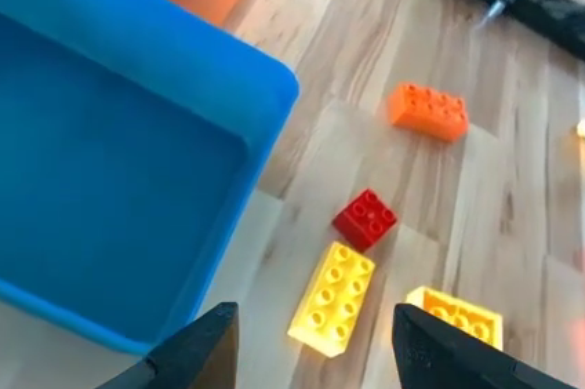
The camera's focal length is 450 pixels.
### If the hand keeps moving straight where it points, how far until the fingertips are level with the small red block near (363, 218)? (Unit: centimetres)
Approx. 19.4cm

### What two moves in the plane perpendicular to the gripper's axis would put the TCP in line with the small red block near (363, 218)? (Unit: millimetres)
43mm to the right, then 29mm down

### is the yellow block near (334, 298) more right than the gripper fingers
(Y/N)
Y

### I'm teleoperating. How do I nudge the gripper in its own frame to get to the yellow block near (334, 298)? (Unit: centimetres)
2.0cm to the right, then 6.4cm down, then 14.5cm forward

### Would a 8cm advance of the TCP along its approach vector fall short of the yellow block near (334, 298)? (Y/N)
Y

